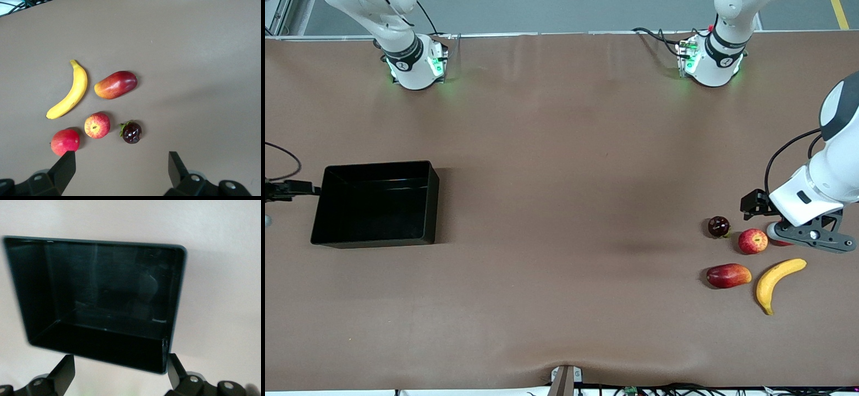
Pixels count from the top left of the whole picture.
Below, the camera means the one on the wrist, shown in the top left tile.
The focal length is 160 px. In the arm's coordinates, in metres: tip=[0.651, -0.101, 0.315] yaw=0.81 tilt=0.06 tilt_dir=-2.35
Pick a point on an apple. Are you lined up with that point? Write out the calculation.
Apple: at (97, 125)
Where the gripper would land: (134, 111)
Error right in the image ≈ -0.098 m
Error up in the image ≈ -0.030 m
Image right, in the arm's axes = (cos(yaw), sin(yaw)) = (cos(0.81), sin(0.81)) = (0.689, 0.724)
Image up, in the arm's axes = (-sin(yaw), cos(yaw)) = (-0.724, 0.689)
Move = error right × image right + error up × image up = -0.098 × (0.689, 0.724) + (-0.030) × (-0.724, 0.689) = (-0.046, -0.092) m
Goal = tip + move = (0.651, -0.101) + (-0.046, -0.092) = (0.605, -0.193) m
Length of the move = √((-0.046)² + (-0.092)²) = 0.103 m
Lined up (within 0.02 m)? 0.103 ≥ 0.02, so no
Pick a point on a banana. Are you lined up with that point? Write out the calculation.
Banana: at (70, 92)
Where the gripper would land: (134, 111)
Error right in the image ≈ -0.182 m
Error up in the image ≈ 0.062 m
Image right, in the arm's axes = (cos(yaw), sin(yaw)) = (cos(0.81), sin(0.81)) = (0.689, 0.724)
Image up, in the arm's axes = (-sin(yaw), cos(yaw)) = (-0.724, 0.689)
Move = error right × image right + error up × image up = -0.182 × (0.689, 0.724) + 0.062 × (-0.724, 0.689) = (-0.170, -0.089) m
Goal = tip + move = (0.651, -0.101) + (-0.170, -0.089) = (0.481, -0.190) m
Length of the move = √((-0.170)² + (-0.089)²) = 0.192 m
Lined up (within 0.02 m)? 0.192 ≥ 0.02, so no
